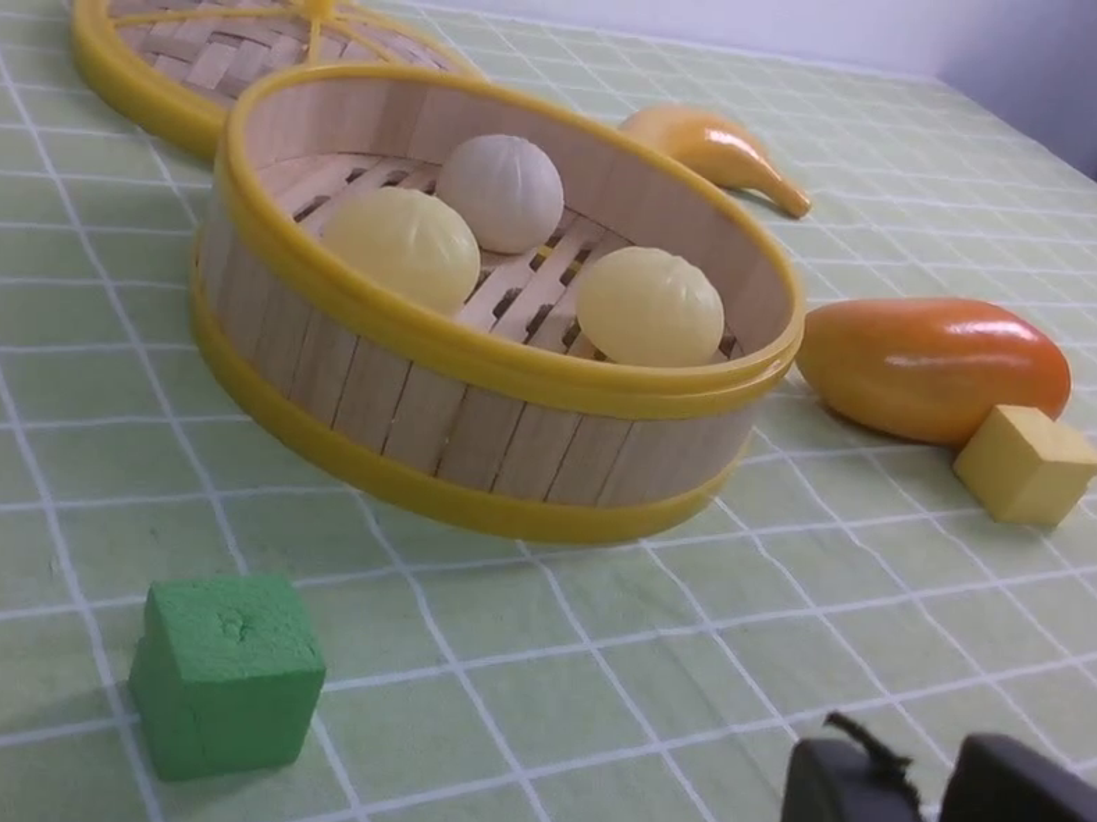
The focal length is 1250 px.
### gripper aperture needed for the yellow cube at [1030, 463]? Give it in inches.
Approx. 1.9in.

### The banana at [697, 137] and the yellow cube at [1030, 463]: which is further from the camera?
The banana.

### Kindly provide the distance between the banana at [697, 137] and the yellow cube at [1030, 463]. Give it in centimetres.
Approx. 26.8cm.

